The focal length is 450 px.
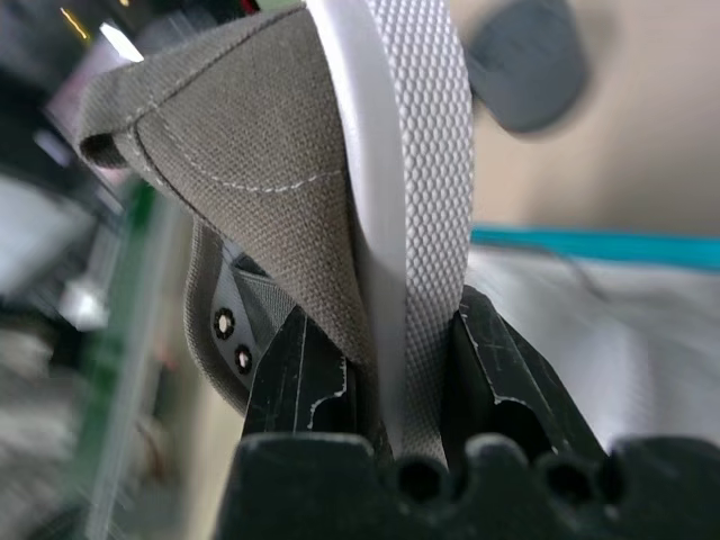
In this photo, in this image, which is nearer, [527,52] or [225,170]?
[225,170]

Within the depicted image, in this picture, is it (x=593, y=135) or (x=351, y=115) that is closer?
(x=351, y=115)

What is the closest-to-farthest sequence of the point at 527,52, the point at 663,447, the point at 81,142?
1. the point at 663,447
2. the point at 81,142
3. the point at 527,52

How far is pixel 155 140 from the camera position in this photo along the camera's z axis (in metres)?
0.067

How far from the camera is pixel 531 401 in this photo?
6.1 centimetres

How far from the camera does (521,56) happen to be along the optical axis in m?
0.246

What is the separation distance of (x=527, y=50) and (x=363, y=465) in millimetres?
258

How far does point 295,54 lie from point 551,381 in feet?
0.201

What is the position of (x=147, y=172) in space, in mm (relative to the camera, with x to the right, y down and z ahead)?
(-33, -15, 70)

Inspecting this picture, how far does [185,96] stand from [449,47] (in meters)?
0.040

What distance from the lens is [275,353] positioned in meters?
0.065

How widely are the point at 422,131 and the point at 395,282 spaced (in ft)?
0.072

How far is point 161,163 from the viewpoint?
2.65 inches

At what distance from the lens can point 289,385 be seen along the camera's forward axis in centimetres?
6.0

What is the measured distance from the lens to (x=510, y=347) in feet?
0.228

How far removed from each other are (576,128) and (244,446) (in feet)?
0.907

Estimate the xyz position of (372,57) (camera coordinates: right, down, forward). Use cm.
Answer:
(0.2, -2.8, 6.0)

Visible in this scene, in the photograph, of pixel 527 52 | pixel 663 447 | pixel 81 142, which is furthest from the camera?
pixel 527 52

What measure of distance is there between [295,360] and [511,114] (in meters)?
0.241

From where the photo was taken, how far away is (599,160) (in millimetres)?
250

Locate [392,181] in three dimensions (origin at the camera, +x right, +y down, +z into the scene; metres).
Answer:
(0.005, -0.012, 0.062)

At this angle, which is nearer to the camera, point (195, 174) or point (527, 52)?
point (195, 174)

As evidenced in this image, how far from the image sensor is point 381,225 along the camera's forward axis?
0.206 ft
